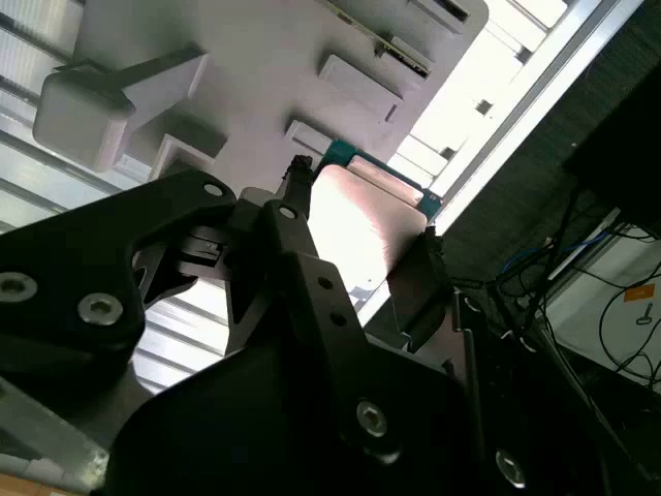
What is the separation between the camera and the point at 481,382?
8.3 cm

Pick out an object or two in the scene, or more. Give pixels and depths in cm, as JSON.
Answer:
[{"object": "cpu", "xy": [357, 233], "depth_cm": 15.4}]

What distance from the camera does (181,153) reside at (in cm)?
22.3

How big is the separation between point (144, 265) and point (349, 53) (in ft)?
0.50

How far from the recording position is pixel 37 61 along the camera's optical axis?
7.79 inches

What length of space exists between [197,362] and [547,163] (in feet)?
3.56

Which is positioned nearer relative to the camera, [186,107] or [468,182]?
[186,107]

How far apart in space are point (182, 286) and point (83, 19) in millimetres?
162

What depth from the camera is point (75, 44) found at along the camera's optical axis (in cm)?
19.3

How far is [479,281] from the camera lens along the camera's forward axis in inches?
50.68

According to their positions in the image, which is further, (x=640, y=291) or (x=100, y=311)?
(x=640, y=291)

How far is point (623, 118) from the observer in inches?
40.30

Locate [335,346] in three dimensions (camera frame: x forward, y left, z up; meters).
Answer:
(0.071, -0.001, -0.017)

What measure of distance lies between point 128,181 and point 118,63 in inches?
2.51

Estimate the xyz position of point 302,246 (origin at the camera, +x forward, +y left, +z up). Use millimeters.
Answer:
(97, 6, 0)

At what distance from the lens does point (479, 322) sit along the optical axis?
109 millimetres

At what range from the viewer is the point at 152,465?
5.0 cm

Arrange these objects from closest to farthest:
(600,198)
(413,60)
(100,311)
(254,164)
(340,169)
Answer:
(100,311) → (340,169) → (413,60) → (254,164) → (600,198)
